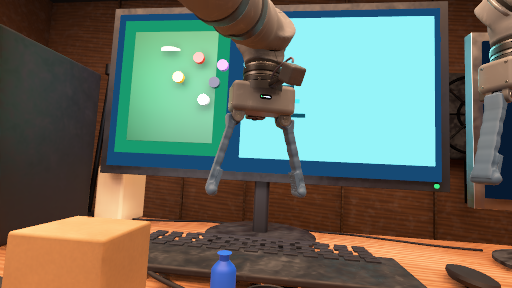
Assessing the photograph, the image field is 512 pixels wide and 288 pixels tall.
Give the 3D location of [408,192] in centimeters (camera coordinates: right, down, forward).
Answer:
(121.1, 38.5, 210.6)

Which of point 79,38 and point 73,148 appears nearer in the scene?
point 73,148

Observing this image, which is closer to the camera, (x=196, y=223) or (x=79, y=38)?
(x=196, y=223)

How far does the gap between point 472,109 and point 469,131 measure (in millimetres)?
72

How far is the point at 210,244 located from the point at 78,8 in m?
2.896

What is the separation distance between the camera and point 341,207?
2.125 m

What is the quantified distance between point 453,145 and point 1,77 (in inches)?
98.37

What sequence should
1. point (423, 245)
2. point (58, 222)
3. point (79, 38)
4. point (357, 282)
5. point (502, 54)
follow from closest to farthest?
point (502, 54), point (58, 222), point (357, 282), point (423, 245), point (79, 38)

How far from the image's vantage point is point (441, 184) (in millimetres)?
953

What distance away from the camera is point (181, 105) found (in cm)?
107.1

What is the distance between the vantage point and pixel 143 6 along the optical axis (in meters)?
2.524

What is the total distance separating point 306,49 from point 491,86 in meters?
0.734

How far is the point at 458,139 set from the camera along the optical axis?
1.940 m

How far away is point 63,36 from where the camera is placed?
102.24 inches

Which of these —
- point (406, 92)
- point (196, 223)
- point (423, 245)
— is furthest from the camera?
point (196, 223)

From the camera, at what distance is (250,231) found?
104.6 cm

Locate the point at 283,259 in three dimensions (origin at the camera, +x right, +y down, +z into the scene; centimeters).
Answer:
(7.7, 32.3, 74.1)

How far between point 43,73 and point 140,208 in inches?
27.98

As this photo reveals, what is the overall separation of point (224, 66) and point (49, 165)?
2.445 ft

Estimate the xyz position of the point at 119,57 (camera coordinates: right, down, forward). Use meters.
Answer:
(-0.583, -0.369, 1.132)

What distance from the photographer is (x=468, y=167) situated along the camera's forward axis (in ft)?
2.866

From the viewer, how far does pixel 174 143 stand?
1.061 metres

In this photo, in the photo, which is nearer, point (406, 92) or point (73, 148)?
point (406, 92)
